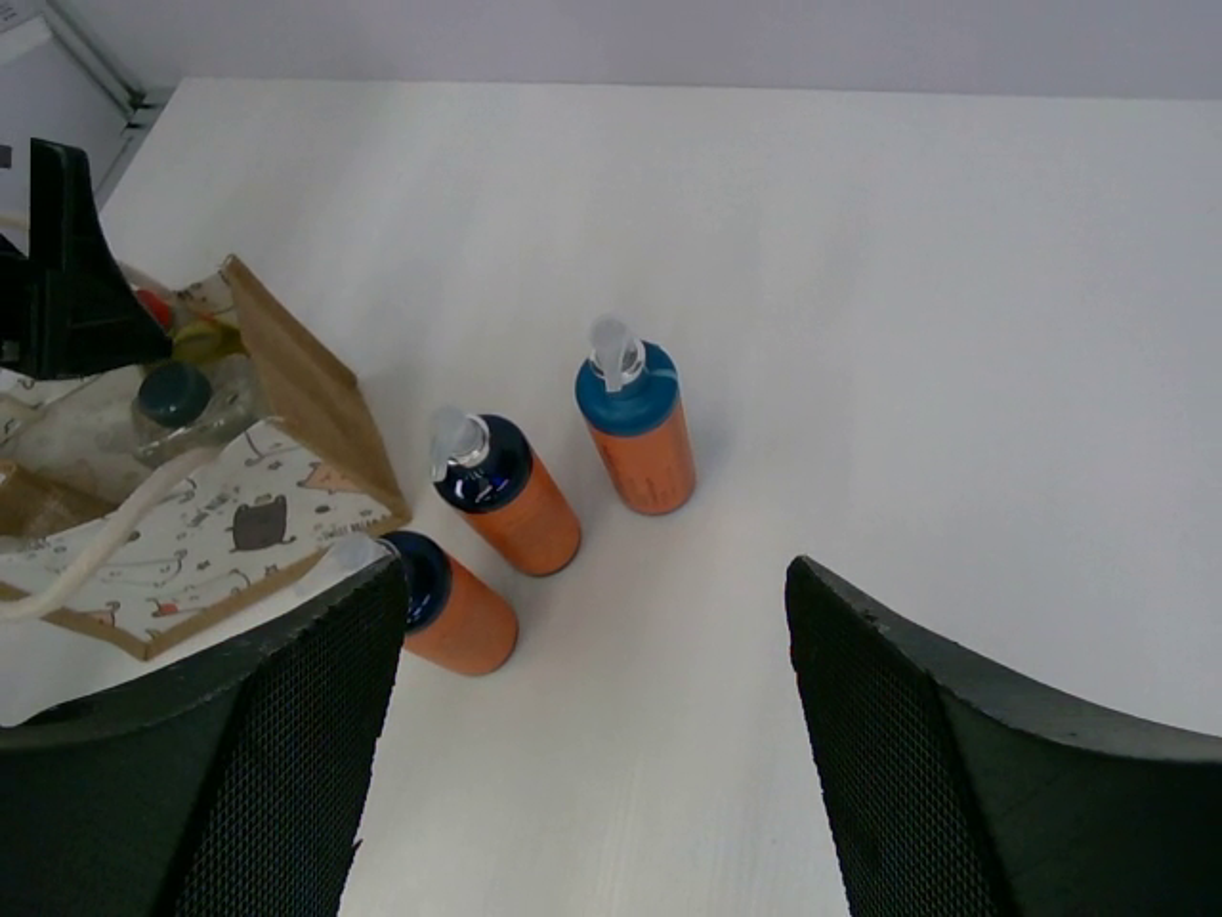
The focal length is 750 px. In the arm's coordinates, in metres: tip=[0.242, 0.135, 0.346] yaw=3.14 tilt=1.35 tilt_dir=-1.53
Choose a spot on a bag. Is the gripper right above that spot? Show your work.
Bag: at (302, 482)
Where the gripper would land: (699, 751)
Gap right in the picture ≈ -0.234 m
Gap up in the picture ≈ 0.154 m
Picture right, in the arm's axes = (cos(yaw), sin(yaw)) = (cos(3.14), sin(3.14)) = (-1.000, 0.002)
Picture up, in the arm's axes = (-sin(yaw), cos(yaw)) = (-0.002, -1.000)
Move = gap right × picture right + gap up × picture up = -0.234 × (-1.000, 0.002) + 0.154 × (-0.002, -1.000) = (0.234, -0.154) m
New position = tip + move = (0.242, 0.135) + (0.234, -0.154) = (0.476, -0.019) m
Distance to move = √(0.234² + (-0.154)²) = 0.280 m
Lined up (within 0.02 m)? 0.280 ≥ 0.02, so no
